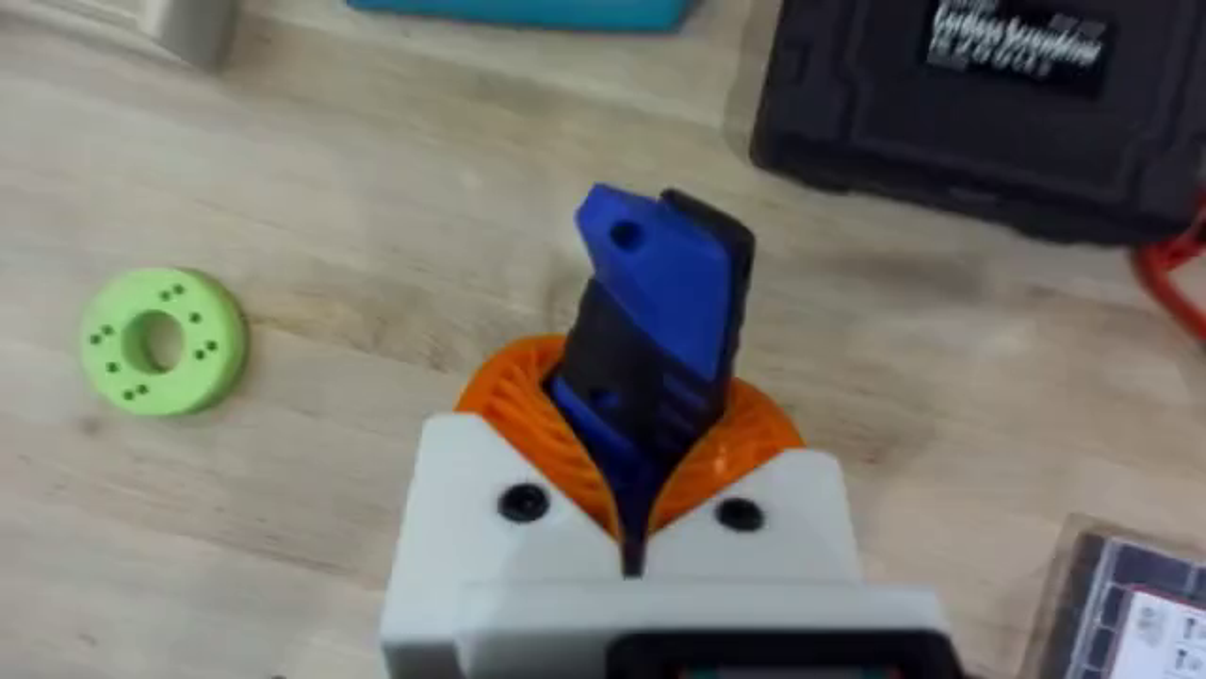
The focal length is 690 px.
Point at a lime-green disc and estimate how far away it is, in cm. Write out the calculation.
Pixel: (153, 293)
Opposite edges: (81, 341), (245, 341)
Size in the image = 245 - 81 = 164 px
Actual size ≈ 9.4 cm
Distance = focal length × actual size / size in the image = 690 × 9.4 / 164 = 39.5 cm
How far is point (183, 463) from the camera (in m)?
0.42
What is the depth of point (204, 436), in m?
0.42
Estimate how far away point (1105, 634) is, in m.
0.39
